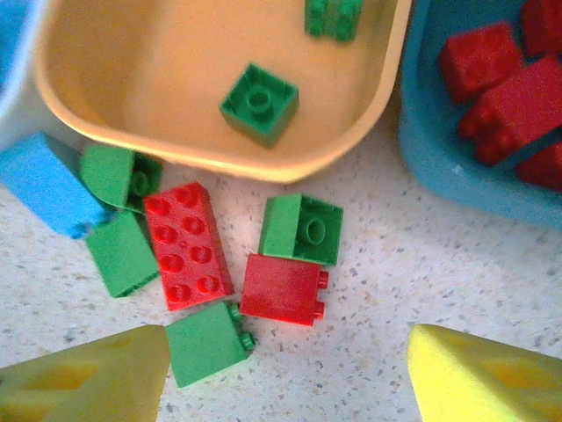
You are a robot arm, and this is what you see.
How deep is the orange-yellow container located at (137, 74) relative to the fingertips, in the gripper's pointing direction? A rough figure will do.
16cm.

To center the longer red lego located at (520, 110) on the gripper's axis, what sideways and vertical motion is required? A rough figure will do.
Right: 11cm / up: 5cm.

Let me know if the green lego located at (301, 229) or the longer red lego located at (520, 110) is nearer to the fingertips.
The green lego.

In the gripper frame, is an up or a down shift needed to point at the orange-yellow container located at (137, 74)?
Up.

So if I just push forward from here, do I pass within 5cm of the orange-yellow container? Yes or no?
No.

